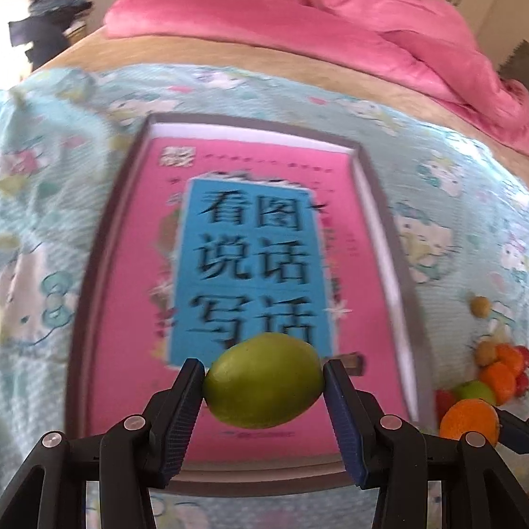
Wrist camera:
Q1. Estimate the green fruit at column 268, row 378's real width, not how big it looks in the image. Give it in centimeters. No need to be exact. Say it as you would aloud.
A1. Five centimetres

